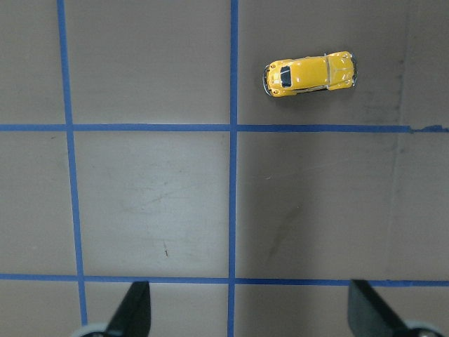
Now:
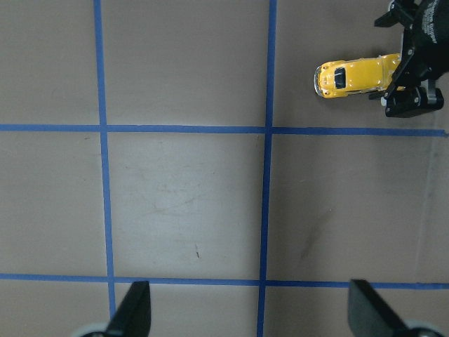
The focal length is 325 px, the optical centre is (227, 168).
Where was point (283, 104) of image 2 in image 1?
[247, 102]
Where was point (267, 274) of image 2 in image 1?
[236, 272]
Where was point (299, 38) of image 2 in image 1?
[261, 35]
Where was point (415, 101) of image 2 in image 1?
moved
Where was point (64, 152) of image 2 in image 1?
[32, 151]
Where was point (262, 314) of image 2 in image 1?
[232, 312]
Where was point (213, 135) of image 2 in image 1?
[179, 134]
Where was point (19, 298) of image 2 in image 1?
out of view
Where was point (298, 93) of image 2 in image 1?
[262, 91]
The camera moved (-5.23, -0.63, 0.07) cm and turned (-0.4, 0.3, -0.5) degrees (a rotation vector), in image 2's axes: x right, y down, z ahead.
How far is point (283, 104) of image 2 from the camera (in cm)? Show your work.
Match in image 1: (247, 102)
Lens distortion: small
Without the rotation = (247, 102) rotated by (0.4, -0.3, 0.5) degrees = (246, 100)
Disparity in x = 246 - 283 = -37 px
Pixels from centre = 246 - 227 = 19 px
Depth = (focal length · move right - pixels from centre · move ahead) / disparity = (325 · (-5.23) - 19 · 0.07) / (-37) = (-1699.75 - 1.33) / (-37) = -1701.08 / (-37) = 46.0 cm
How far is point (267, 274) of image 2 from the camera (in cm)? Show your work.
Match in image 1: (236, 272)
Lens distortion: small
Without the rotation = (236, 272) rotated by (0.4, -0.3, 0.5) degrees = (233, 270)
Disparity in x = 233 - 267 = -34 px
Pixels from centre = 233 - 227 = 6 px
Depth = (focal length · move right - pixels from centre · move ahead) / disparity = (325 · (-5.23) - 6 · 0.07) / (-34) = (-1699.75 - 0.42) / (-34) = -1700.17 / (-34) = 50.0 cm
